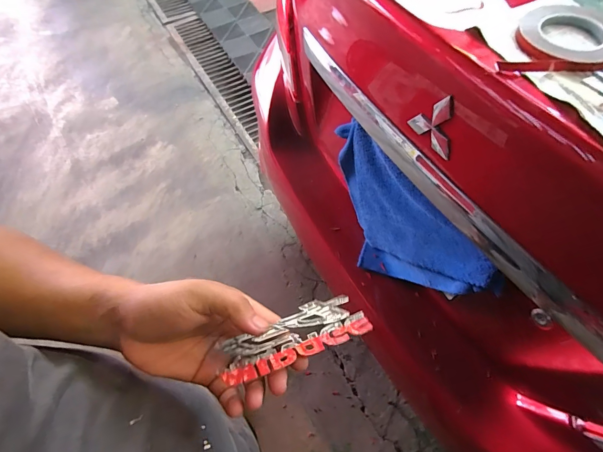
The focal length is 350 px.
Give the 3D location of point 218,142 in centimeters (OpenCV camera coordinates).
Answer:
(-47.7, -47.5, 198.4)

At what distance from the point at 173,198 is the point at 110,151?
0.56 meters

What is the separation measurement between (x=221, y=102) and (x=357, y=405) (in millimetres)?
1877

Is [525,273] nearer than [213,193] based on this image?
Yes

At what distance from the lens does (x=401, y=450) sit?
119.5cm

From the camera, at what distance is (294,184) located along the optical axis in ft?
3.77

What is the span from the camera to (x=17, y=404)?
8.48 inches

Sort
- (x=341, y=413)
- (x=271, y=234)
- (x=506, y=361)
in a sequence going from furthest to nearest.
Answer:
1. (x=271, y=234)
2. (x=341, y=413)
3. (x=506, y=361)

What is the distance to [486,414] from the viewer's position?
0.68 metres

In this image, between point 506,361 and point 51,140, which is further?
point 51,140

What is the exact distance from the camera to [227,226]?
1.56 m

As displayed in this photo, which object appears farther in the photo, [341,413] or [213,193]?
[213,193]

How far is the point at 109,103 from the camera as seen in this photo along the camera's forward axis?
7.322 feet

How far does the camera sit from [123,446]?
25.7cm

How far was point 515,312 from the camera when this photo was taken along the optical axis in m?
0.63

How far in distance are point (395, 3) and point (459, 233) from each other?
1.273ft

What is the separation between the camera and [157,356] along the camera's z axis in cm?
29.2

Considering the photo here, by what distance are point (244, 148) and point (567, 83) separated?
1.72m

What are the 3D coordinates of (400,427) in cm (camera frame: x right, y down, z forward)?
(33.9, 70.0, 123.2)

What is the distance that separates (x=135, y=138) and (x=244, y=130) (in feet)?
2.04

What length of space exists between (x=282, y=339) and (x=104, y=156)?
6.745ft

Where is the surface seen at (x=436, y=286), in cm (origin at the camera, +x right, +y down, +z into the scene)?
(25.6, 11.5, 68.1)

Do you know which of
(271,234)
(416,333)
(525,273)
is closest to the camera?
(525,273)
